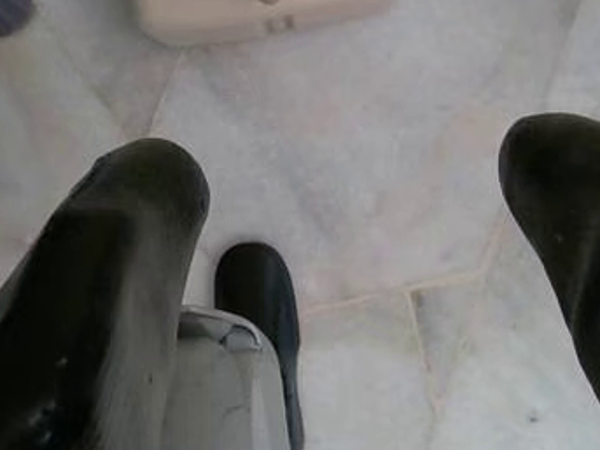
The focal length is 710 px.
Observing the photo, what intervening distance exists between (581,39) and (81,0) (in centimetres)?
47.8

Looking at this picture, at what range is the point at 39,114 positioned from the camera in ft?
2.21

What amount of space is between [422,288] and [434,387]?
0.09m

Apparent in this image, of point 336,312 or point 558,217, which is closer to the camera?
point 558,217

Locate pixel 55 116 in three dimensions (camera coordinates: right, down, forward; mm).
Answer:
(-237, -105, 672)

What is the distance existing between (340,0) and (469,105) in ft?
0.52

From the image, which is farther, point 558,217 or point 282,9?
point 282,9

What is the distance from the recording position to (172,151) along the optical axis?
0.323ft

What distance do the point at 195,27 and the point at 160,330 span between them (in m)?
0.56

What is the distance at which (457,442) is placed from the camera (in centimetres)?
64.9

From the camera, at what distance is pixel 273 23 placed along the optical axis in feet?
2.02

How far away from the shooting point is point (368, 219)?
65.4 cm

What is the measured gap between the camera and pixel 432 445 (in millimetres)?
651

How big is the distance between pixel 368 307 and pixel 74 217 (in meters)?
0.59

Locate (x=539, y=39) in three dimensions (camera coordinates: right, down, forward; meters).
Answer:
(0.222, -0.172, 0.648)

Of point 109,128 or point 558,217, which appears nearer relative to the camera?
point 558,217

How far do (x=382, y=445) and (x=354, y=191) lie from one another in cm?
22.5

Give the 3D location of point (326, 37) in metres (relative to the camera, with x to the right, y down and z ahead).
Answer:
(0.025, -0.177, 0.655)

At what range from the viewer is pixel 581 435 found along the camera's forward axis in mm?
643

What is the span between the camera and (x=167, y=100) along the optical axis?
0.67 m

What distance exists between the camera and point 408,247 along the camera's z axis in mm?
652
